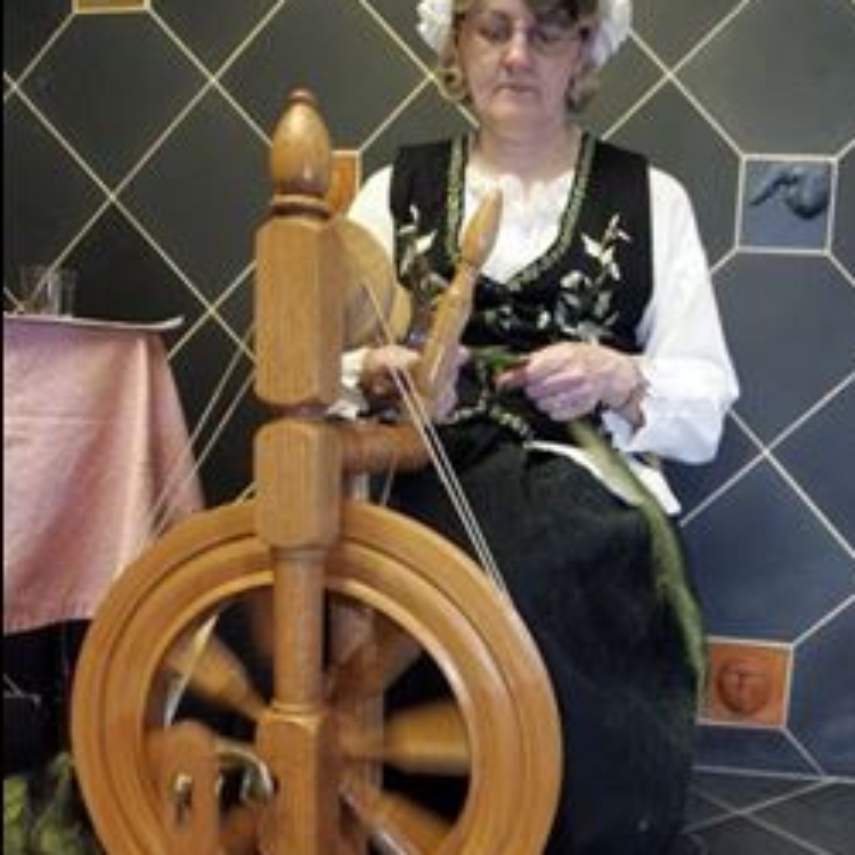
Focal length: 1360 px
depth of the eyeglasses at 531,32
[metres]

1.64

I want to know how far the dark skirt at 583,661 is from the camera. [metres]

1.37

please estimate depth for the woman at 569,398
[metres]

1.51

